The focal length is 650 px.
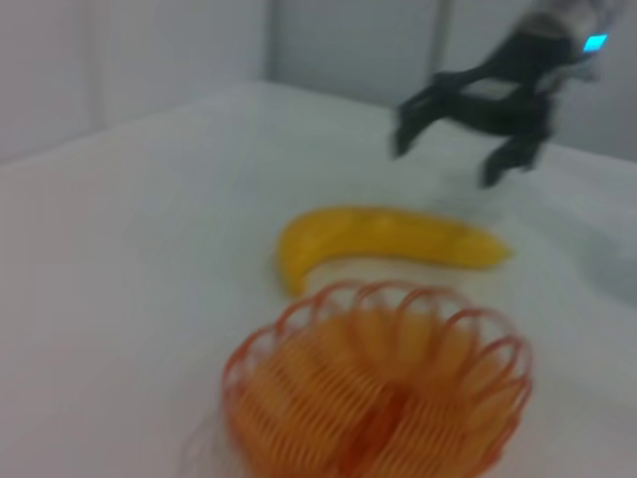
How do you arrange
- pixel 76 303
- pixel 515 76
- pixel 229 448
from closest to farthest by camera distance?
1. pixel 229 448
2. pixel 76 303
3. pixel 515 76

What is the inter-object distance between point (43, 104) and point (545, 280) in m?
0.46

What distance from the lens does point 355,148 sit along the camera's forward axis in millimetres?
746

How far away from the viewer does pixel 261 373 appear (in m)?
0.30

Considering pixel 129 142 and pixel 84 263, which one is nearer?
pixel 84 263

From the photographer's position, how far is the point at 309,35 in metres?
0.96

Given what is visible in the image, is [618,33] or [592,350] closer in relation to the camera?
[592,350]

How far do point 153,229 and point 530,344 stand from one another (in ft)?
0.95

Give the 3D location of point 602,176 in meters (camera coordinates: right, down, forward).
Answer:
(0.325, -0.072, 0.756)

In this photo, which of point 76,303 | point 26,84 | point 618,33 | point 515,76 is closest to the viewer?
point 76,303

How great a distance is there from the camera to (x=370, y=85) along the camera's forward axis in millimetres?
958

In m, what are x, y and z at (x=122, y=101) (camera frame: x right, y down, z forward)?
(-0.207, -0.146, 0.697)

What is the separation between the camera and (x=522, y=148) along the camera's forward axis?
1.622 ft

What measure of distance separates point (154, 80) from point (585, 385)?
1.816 feet

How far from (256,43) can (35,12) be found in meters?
0.40

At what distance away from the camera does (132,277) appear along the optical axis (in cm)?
44.4

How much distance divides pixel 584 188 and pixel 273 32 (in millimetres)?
503

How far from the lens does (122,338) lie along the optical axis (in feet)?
1.25

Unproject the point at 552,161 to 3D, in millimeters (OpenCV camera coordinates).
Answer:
(280, -93, 785)

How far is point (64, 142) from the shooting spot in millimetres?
639

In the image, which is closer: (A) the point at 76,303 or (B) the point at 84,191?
(A) the point at 76,303

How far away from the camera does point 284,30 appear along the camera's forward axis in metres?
0.97

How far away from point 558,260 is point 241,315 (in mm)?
281
